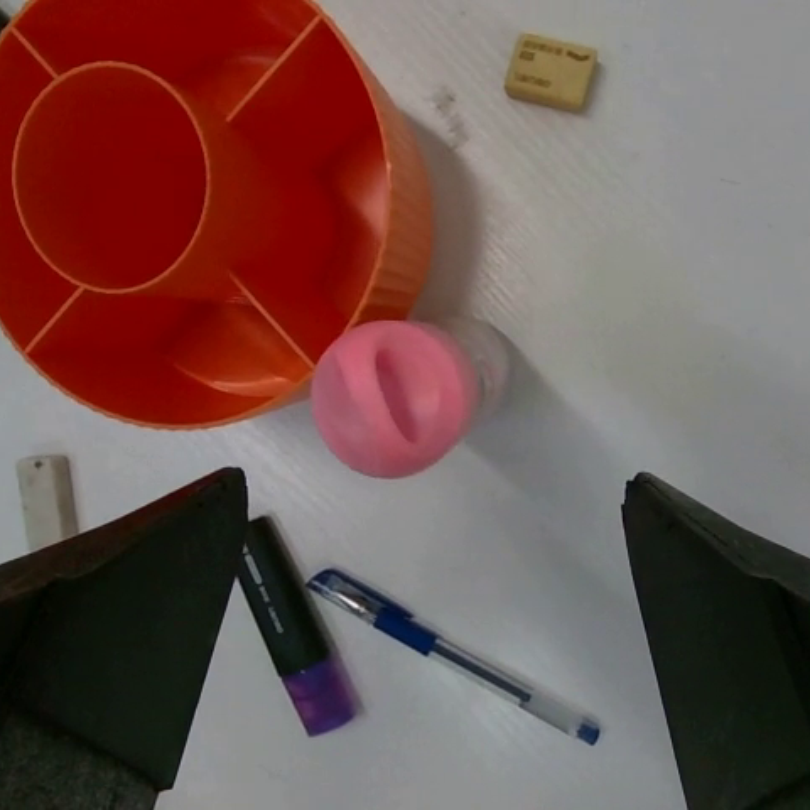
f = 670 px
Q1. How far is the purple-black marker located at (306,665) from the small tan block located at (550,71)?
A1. Best guess: 0.28 m.

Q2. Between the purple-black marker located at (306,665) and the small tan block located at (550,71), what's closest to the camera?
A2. The small tan block is nearer.

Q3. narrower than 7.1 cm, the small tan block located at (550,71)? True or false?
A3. True

